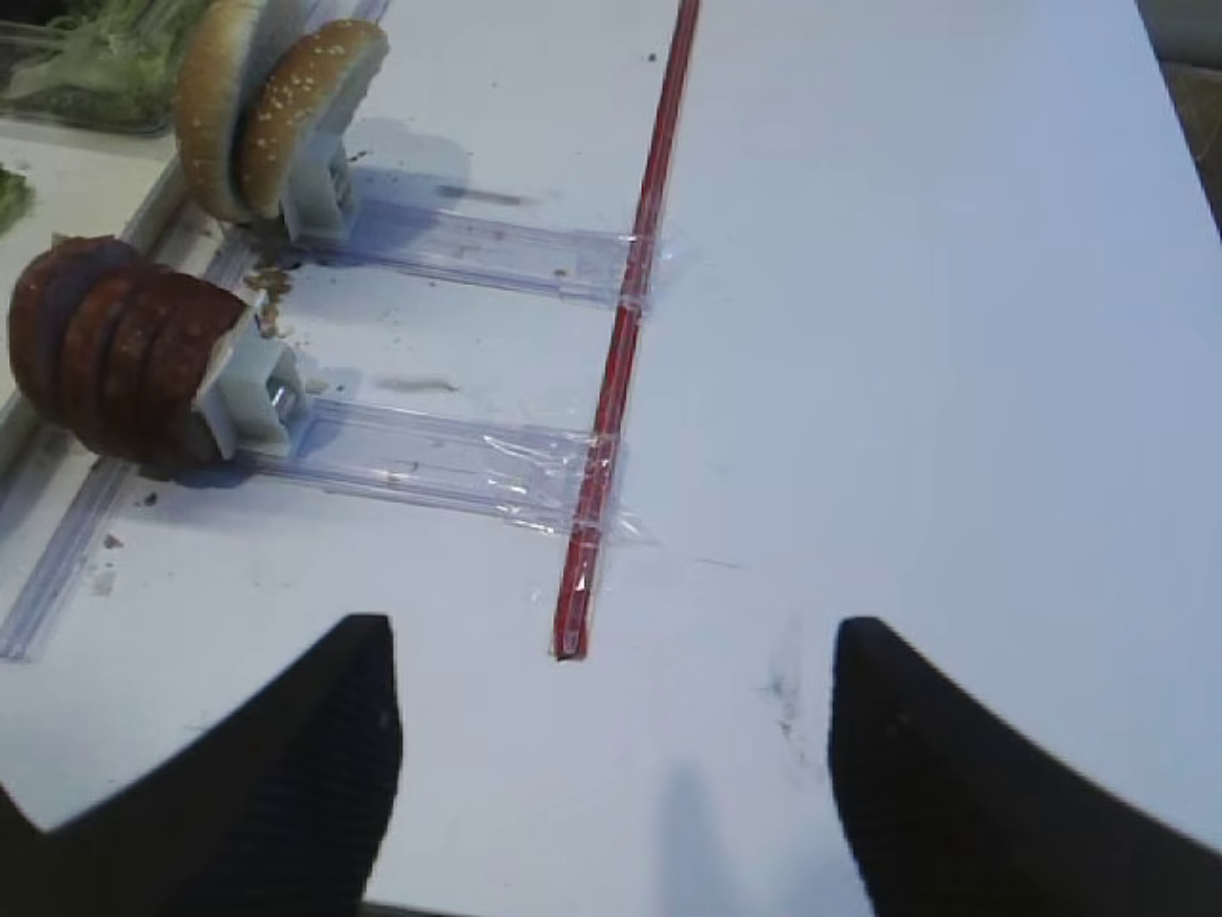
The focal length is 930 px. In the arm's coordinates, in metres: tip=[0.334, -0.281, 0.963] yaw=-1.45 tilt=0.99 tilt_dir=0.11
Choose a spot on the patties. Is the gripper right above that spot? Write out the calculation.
Patties: pixel (125, 352)
Going straight down, the gripper lands at: (592, 906)
Error right in the picture: about -0.145 m
Error up in the picture: about 0.142 m
Picture right, in the arm's axes = (cos(yaw), sin(yaw)) = (cos(-1.45), sin(-1.45)) = (0.121, -0.993)
Picture up, in the arm's axes = (-sin(yaw), cos(yaw)) = (0.993, 0.121)
Move = error right * picture right + error up * picture up = -0.145 * (0.121, -0.993) + 0.142 * (0.993, 0.121) = (0.123, 0.161) m
Target = tip + move = (0.334, -0.281) + (0.123, 0.161) = (0.457, -0.120) m
Distance to move = sqrt(0.123^2 + 0.161^2) = 0.203 m
Lined up (within 0.02 m)? 0.203 >= 0.02, so no
